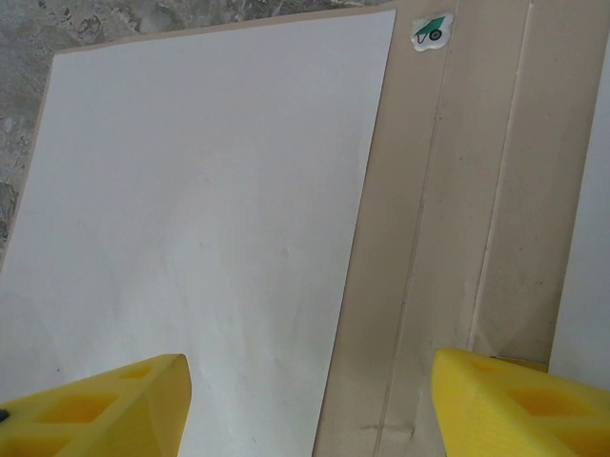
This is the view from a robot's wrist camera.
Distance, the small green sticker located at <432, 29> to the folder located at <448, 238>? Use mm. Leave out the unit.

66

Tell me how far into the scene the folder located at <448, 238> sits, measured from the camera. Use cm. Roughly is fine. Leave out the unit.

11

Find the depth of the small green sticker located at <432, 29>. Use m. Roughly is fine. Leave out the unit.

0.12

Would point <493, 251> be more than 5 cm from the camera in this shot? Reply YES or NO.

YES

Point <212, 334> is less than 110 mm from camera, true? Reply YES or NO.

NO

